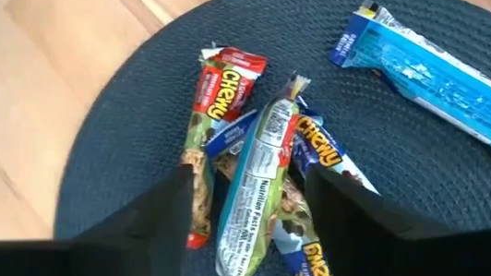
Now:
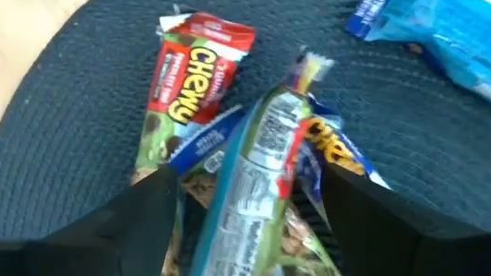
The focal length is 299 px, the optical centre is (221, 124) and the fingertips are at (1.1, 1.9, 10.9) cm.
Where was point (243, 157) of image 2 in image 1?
[256, 138]
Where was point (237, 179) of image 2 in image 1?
[253, 153]
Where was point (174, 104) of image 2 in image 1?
[211, 107]
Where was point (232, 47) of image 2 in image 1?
[250, 70]
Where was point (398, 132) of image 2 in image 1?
[366, 131]
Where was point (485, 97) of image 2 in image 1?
[423, 106]
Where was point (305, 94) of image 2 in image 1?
[294, 100]
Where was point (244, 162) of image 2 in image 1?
[257, 141]
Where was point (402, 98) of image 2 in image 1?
[369, 107]
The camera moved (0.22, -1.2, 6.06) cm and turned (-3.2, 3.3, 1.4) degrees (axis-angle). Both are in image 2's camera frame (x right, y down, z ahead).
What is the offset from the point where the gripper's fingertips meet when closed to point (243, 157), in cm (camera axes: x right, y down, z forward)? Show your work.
Same point in image 1: (256, 138)
Lens distortion: small
With the camera's turn undone = (256, 138) rotated by (3.2, -3.3, -1.4) degrees = (239, 121)
Shift in y = 121 − 157 = -36 px
Pixels from centre = 121 − 124 = -3 px
Depth = (focal length × move down − pixels from centre × move ahead) / shift = (299 × (-1.2) − (-3) × 6.06) / (-36) = (-358.8 − (-18.18)) / (-36) = -340.62 / (-36) = 9.5 cm
Right of the camera = (x − centre x) × depth / focal length = (243 − 221) × 9.5 / 299 = 0.7 cm
Down from the camera = (y − centre y) × depth / focal length = (157 − 124) × 9.5 / 299 = 1.0 cm
From the fingertips = (right, down, depth) − fingertips = (0.7, 1.0, 9.5) − (1.1, 1.9, 10.9) = (-0.4, -0.9, -1.4) cm
Is that point where the fingertips would close? maybe
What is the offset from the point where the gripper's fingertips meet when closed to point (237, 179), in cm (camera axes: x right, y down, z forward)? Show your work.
Same point in image 1: (253, 153)
Lens distortion: small
With the camera's turn undone = (253, 153) rotated by (3.2, -3.3, -1.4) degrees = (236, 136)
Shift in y = 136 − 179 = -43 px
Pixels from centre = 136 − 124 = 12 px
Depth = (focal length × move down − pixels from centre × move ahead) / shift = (299 × (-1.2) − 12 × 6.06) / (-43) = (-358.8 − 72.72) / (-43) = -431.52 / (-43) = 10.0 cm
Right of the camera = (x − centre x) × depth / focal length = (237 − 221) × 10.0 / 299 = 0.5 cm
Down from the camera = (y − centre y) × depth / focal length = (179 − 124) × 10.0 / 299 = 1.8 cm
From the fingertips = (right, down, depth) − fingertips = (0.5, 1.8, 10.0) − (1.1, 1.9, 10.9) = (-0.6, -0.1, -0.9) cm
Is that point where the fingertips would close? yes
